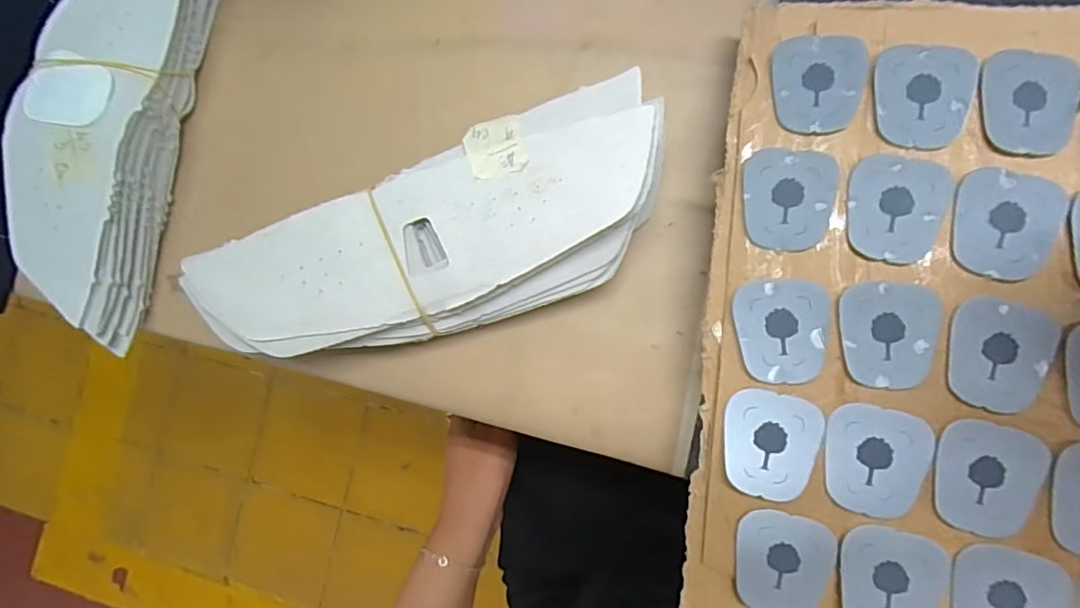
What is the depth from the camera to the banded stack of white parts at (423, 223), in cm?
25.0
